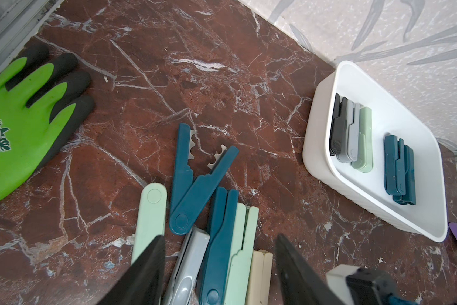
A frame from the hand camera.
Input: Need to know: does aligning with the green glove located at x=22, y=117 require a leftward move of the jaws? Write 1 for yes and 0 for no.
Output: 1
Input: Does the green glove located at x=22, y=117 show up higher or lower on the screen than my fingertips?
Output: higher
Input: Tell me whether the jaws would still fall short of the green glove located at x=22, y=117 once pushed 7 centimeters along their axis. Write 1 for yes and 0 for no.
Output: 1
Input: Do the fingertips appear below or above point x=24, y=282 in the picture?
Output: above
